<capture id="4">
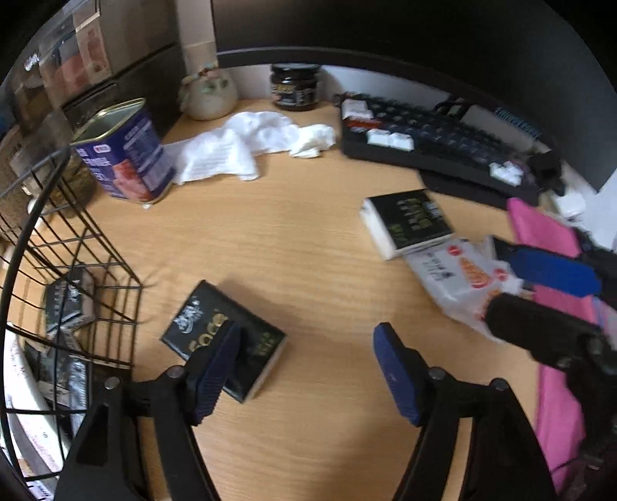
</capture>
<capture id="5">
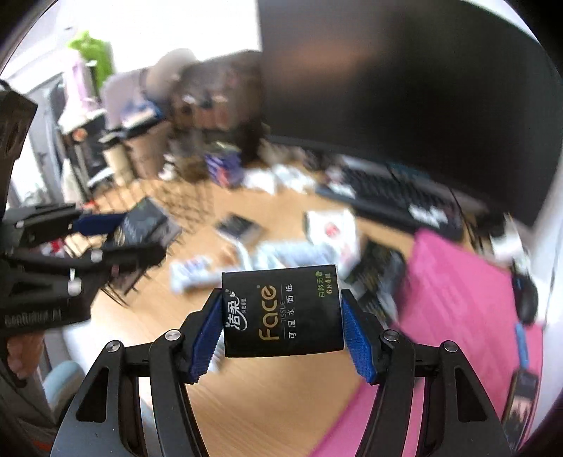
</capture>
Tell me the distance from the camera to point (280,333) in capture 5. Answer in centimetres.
The photo places point (280,333) in capture 5 at a depth of 10.3 centimeters.
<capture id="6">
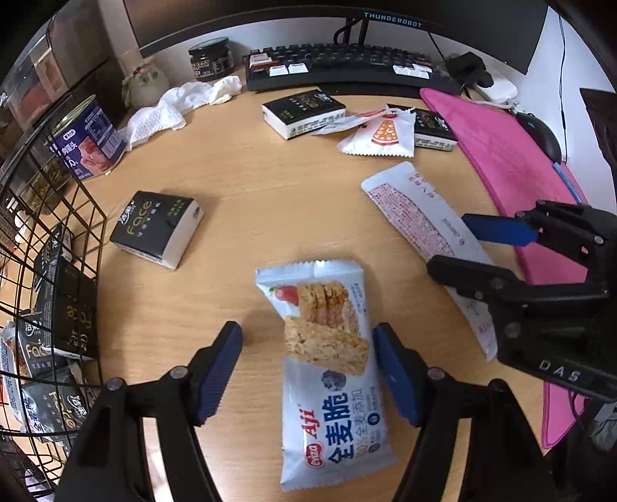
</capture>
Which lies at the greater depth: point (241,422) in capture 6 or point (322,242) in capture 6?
Looking at point (241,422) in capture 6 and point (322,242) in capture 6, the one further back is point (322,242) in capture 6.
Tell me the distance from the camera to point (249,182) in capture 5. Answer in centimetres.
The z-distance from the camera to point (249,182) in capture 5 is 45.6 centimeters.
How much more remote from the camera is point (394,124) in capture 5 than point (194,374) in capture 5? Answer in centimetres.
Compared with point (194,374) in capture 5, point (394,124) in capture 5 is farther from the lens by 19.9 centimeters.
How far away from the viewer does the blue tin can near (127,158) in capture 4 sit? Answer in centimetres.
The blue tin can near (127,158) in capture 4 appears at a camera distance of 13.3 centimeters.
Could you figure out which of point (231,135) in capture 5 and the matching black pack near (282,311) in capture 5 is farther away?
Of point (231,135) in capture 5 and the matching black pack near (282,311) in capture 5, the one sitting further away is point (231,135) in capture 5.
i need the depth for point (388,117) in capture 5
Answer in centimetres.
Looking through the camera, point (388,117) in capture 5 is about 26.0 centimeters away.
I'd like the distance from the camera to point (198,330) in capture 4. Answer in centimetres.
Point (198,330) in capture 4 is at a depth of 11.8 centimeters.
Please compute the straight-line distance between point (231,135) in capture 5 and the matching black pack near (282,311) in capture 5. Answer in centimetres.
The Euclidean distance from point (231,135) in capture 5 to the matching black pack near (282,311) in capture 5 measures 47.6 centimeters.
